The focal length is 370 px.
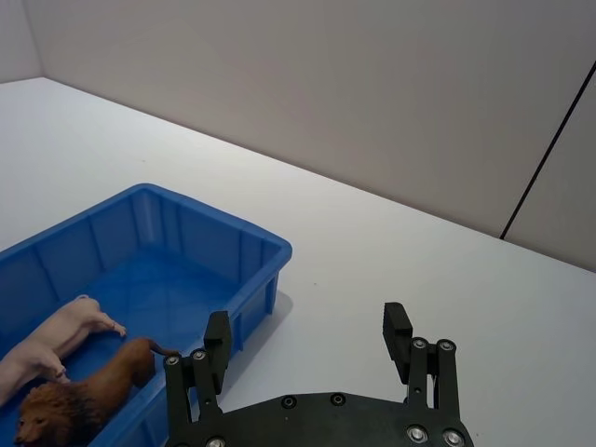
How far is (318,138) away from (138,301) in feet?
1.146

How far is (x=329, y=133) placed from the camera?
54.5 cm

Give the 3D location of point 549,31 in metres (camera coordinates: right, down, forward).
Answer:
(0.257, -0.195, 0.368)

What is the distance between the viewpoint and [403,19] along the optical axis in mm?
427

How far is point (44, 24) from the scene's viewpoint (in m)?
0.741

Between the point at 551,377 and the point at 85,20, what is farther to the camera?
the point at 85,20

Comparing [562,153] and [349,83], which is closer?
[562,153]

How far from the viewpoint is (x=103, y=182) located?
49.7cm

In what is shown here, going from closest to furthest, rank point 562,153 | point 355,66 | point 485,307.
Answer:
point 485,307 < point 562,153 < point 355,66

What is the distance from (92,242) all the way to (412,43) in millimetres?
412

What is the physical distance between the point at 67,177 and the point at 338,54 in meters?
0.403

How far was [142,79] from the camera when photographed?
2.234ft

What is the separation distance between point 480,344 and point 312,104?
1.239 ft

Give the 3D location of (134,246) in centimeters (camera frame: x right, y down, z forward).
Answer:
(-16.8, 2.3, 38.0)

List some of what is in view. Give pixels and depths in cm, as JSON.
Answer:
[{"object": "pink doll", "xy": [56, 334], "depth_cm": 26.6}, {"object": "brown doll", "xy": [85, 396], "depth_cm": 20.5}]

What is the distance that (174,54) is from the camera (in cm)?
61.4

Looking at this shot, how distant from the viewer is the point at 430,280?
15.93 inches

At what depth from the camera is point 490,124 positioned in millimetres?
433
